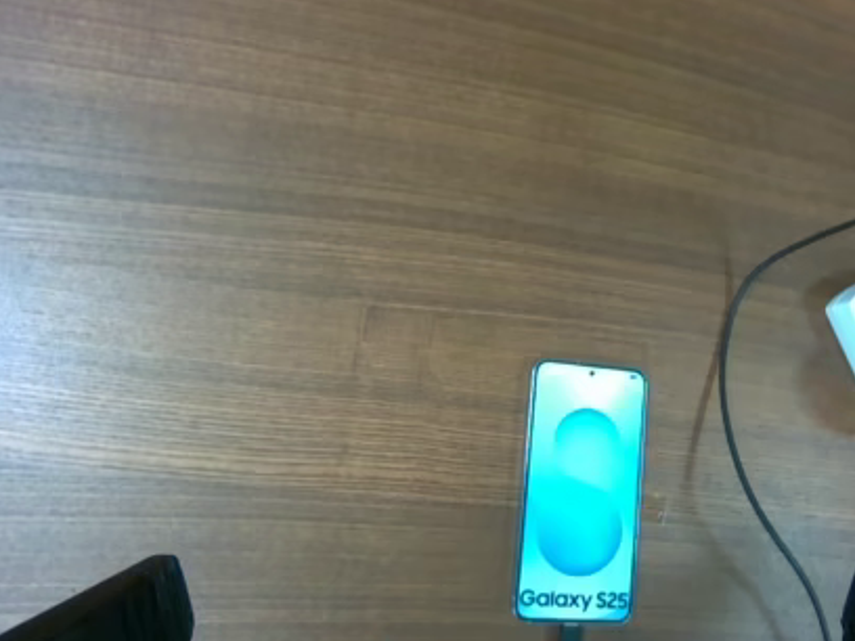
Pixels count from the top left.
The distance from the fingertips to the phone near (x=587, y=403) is thirty-one centimetres.
